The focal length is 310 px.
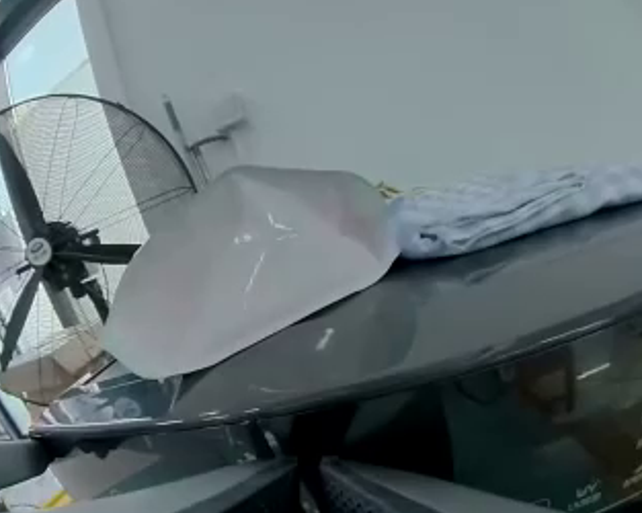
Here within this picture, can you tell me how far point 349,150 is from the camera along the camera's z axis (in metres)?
0.80

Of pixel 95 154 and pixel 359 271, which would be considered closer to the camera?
pixel 359 271

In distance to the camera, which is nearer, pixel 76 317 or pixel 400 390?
pixel 400 390

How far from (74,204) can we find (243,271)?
768 mm

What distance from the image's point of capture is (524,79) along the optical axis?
0.71 m

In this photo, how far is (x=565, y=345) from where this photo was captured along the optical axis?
0.277 ft

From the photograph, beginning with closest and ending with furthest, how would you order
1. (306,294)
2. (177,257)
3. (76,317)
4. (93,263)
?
(177,257) → (306,294) → (93,263) → (76,317)

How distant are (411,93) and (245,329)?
804 mm

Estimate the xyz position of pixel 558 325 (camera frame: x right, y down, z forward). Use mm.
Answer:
(84, 22, 92)

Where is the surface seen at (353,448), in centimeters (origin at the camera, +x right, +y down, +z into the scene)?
(1.2, 6.6, 9.4)

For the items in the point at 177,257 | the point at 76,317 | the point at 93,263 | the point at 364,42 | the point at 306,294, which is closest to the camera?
the point at 177,257

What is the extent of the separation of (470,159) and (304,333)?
2.607ft

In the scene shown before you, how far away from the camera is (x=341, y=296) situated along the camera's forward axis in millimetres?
174

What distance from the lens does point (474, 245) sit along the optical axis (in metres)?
0.17

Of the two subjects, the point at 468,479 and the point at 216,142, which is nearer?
the point at 468,479

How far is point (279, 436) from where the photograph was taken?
9.6 cm

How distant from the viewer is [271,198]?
0.551 ft

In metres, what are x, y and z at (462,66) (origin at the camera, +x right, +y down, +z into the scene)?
(0.364, -0.503, 0.724)

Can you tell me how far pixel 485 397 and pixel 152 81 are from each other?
1.06 metres

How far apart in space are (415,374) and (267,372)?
0.199 ft

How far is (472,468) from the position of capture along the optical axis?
0.09m

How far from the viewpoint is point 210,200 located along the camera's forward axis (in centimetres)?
15.3

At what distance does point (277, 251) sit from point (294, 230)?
15 millimetres
